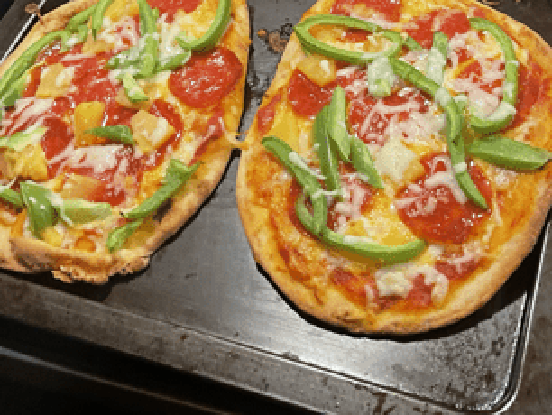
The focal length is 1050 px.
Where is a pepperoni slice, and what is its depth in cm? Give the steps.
Pixel: (441, 204)
Endpoints: (397, 202), (491, 202)
Apparent size = 491 − 397 = 94 px
Actual size ≈ 5.4 cm
Depth = focal length × actual size / apparent size = 1050 × 5.4 / 94 = 60.3 cm
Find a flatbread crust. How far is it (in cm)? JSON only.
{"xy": [496, 242], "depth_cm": 59.6}
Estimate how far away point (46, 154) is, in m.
0.679
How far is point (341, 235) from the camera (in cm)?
60.8
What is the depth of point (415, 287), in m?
0.593
